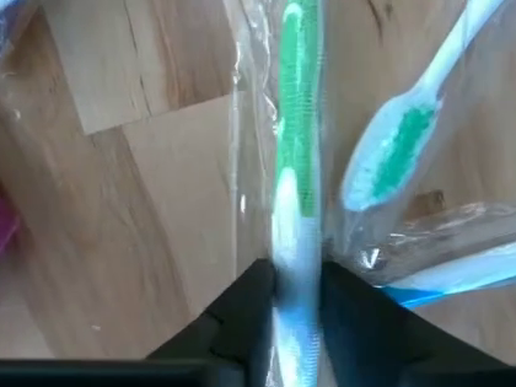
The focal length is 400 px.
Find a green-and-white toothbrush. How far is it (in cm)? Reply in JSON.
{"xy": [297, 191], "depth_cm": 9.0}
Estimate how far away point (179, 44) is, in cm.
9.3
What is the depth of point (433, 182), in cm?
9.7
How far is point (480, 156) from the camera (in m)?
0.099
